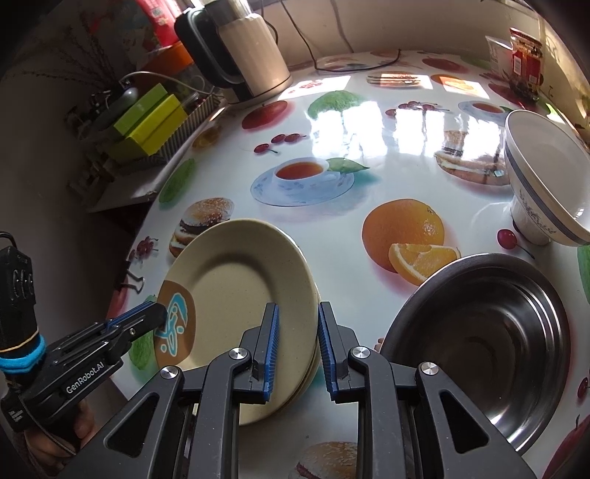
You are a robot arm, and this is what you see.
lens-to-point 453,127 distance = 7.2 in.
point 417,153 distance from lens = 7.2 in.
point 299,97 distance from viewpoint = 12.4 in.
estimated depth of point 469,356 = 3.9 in.
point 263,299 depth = 5.5 in.
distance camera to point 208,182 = 11.0 in.
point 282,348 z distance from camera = 4.7 in.
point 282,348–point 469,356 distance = 4.7 in.
